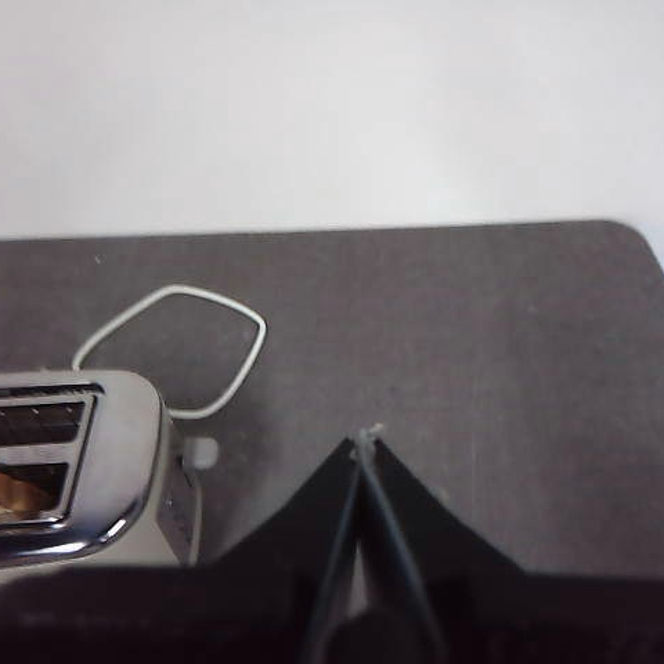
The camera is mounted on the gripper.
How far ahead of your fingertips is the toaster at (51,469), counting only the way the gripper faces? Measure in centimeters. Around 25.6 centimeters forward.
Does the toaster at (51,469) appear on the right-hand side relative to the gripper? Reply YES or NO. NO.
